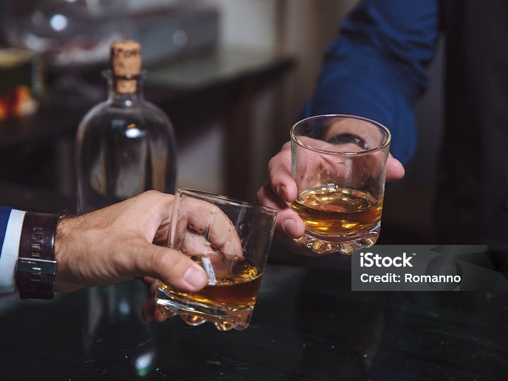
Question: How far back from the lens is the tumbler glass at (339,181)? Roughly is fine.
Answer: I'd say 81 centimetres.

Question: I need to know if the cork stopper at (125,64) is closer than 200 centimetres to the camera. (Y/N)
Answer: Y

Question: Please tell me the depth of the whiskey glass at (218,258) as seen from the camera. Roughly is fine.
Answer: 75 centimetres from the camera.

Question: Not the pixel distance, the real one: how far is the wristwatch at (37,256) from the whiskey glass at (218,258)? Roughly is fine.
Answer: Somewhere around 15 centimetres.

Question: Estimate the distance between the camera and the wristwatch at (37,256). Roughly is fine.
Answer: I'd say 80 centimetres.

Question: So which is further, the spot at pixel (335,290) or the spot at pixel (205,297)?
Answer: The spot at pixel (335,290) is further.

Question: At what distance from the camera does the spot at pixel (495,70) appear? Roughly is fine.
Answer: Approximately 114 centimetres.

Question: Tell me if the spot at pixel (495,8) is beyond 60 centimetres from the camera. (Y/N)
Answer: Y

